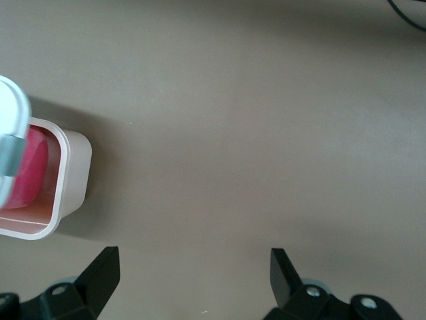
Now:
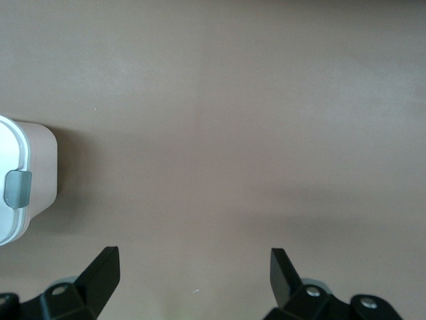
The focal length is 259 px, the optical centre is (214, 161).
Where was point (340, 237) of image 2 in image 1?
[357, 274]
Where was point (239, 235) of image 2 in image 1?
[254, 259]
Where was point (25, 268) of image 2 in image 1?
[44, 267]
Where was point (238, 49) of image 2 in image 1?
[270, 81]
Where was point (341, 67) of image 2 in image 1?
[368, 105]
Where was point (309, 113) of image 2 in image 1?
[333, 147]
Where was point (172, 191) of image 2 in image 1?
[193, 209]
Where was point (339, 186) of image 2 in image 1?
[359, 222]
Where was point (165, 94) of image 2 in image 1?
[197, 116]
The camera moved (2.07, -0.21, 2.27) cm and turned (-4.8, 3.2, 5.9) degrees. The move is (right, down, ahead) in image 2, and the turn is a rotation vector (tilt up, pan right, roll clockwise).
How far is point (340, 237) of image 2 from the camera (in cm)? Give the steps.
In image 1: (357, 274)
Lens distortion: small
With the camera's turn undone = (357, 274) rotated by (4.8, -3.2, -5.9) degrees = (344, 233)
Disparity in x = 344 - 340 = 4 px, too small to triangulate
Depth ≈ 61.7 cm
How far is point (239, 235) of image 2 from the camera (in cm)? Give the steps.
In image 1: (254, 259)
Lens distortion: small
With the camera's turn undone = (254, 259) rotated by (4.8, -3.2, -5.9) degrees = (247, 231)
Disparity in x = 247 - 239 = 8 px, too small to triangulate
Depth ≈ 61.6 cm
